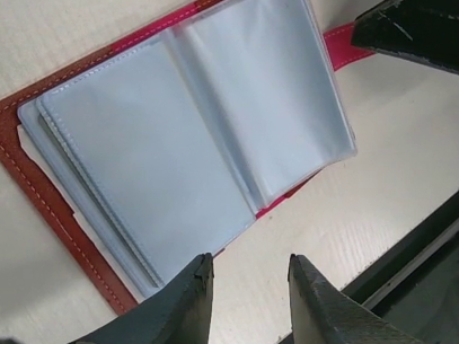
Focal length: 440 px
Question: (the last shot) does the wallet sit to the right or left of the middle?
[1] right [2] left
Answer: 2

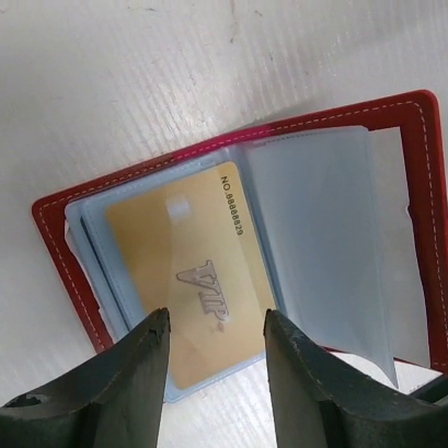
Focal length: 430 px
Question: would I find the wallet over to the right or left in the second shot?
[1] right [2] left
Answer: 1

